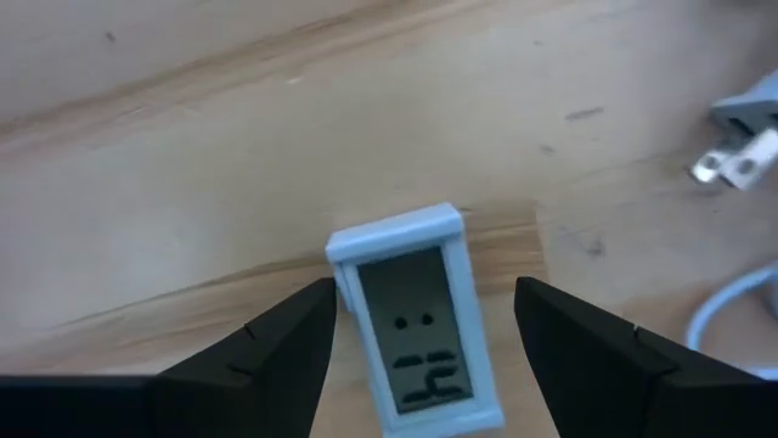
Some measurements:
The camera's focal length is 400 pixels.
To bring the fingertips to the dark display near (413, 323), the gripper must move 4 mm to the left, 6 mm down and 6 mm back.
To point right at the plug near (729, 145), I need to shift 77 mm to the right and 40 mm up.
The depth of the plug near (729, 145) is 100 mm.
